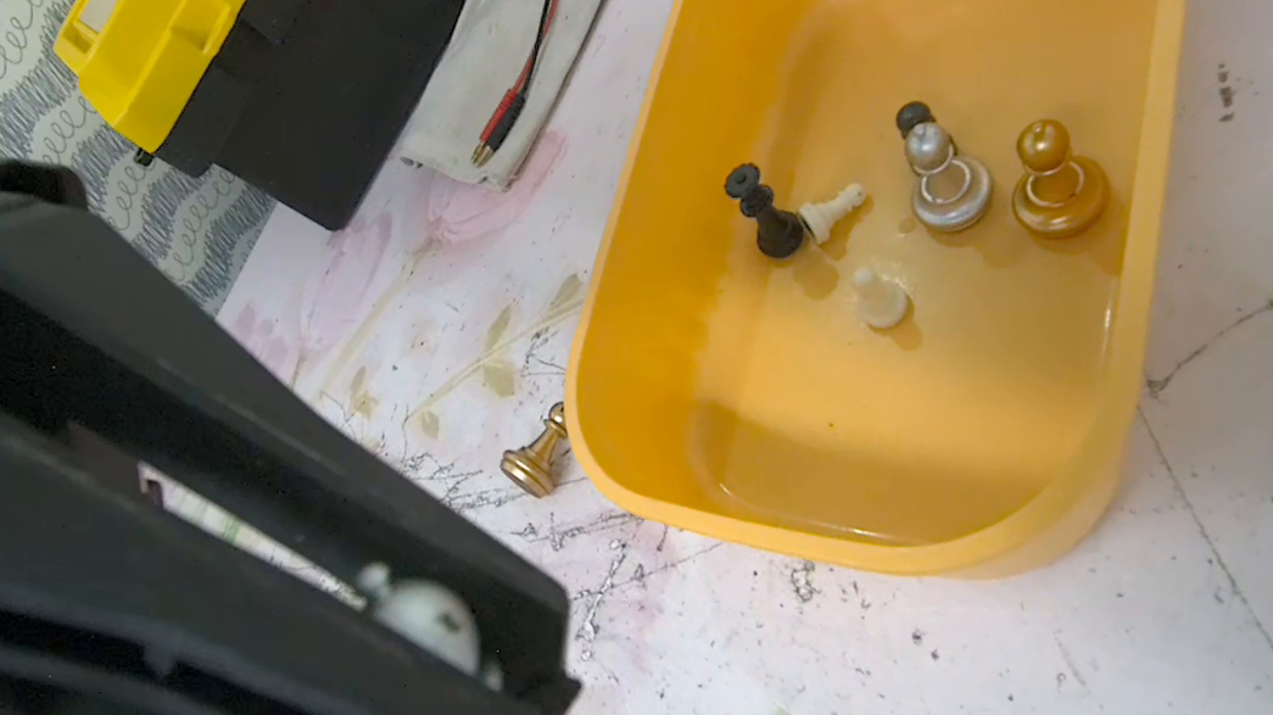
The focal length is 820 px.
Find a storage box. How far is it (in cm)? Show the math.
Location: (903, 430)
Edge pixels: (643, 108), (1168, 172)
Span in pixels = sqrt((1168 - 643)**2 + (172 - 108)**2) = 529 px
Physical span ~ 16.8 cm
Distance = focal length * physical span / span in pixels = 820 * 16.8 / 529 = 26.0 cm
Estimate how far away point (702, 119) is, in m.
0.325
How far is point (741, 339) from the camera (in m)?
0.320
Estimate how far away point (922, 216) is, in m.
0.278
